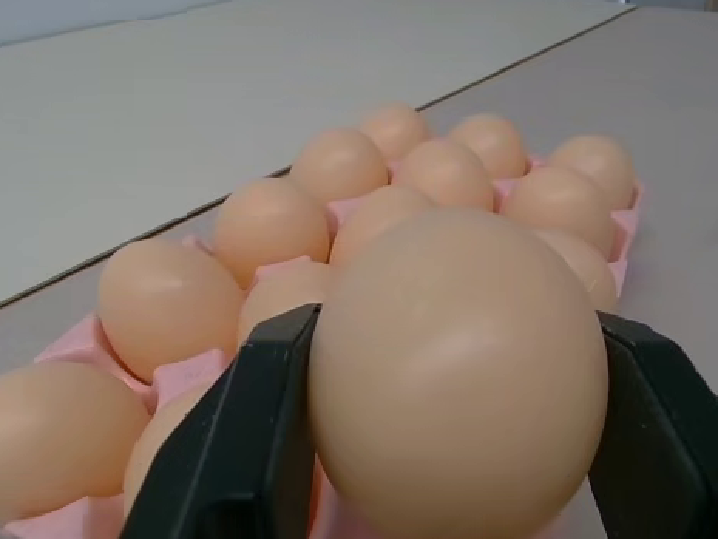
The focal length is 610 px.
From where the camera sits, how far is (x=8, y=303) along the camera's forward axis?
0.749 feet

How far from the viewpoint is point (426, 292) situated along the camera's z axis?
0.254 feet

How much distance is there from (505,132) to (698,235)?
0.322ft

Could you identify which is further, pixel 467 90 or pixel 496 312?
pixel 467 90

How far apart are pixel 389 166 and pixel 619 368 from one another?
0.180 meters

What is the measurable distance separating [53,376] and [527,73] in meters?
0.424

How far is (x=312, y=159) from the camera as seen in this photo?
23.2 centimetres

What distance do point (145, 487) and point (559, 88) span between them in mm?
435

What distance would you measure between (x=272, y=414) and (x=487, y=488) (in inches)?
1.05

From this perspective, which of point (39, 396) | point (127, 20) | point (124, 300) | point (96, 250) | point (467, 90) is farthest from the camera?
point (127, 20)

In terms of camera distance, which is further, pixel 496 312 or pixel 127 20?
pixel 127 20

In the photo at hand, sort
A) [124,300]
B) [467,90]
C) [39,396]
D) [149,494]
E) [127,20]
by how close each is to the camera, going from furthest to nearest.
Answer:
[127,20] → [467,90] → [124,300] → [39,396] → [149,494]

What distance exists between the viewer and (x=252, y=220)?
0.190 metres

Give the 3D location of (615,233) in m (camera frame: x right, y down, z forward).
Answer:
(0.091, -0.013, 0.212)

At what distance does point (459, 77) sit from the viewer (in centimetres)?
45.3

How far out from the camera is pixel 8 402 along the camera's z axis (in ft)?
0.419

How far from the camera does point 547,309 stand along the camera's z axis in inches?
3.01

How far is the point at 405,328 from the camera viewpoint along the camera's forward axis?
0.075m

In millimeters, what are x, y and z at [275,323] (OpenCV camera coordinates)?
(-13, 8, 94)

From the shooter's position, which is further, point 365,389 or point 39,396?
point 39,396

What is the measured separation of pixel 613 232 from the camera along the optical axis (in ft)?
0.697

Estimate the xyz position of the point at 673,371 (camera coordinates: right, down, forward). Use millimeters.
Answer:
(40, 13, 74)
